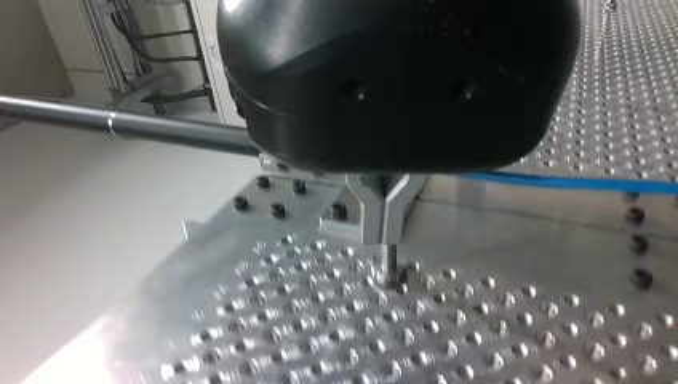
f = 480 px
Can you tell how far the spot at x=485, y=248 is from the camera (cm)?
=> The camera is 27.9 cm from the spot at x=485, y=248.
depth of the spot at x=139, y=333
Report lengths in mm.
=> Roughly 243 mm from the viewpoint.
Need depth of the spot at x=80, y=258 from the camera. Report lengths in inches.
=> About 56.6 in from the camera.
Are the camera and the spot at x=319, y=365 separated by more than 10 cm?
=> yes
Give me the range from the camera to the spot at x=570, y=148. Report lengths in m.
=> I'd estimate 0.372 m.
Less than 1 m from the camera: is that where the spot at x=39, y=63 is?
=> no
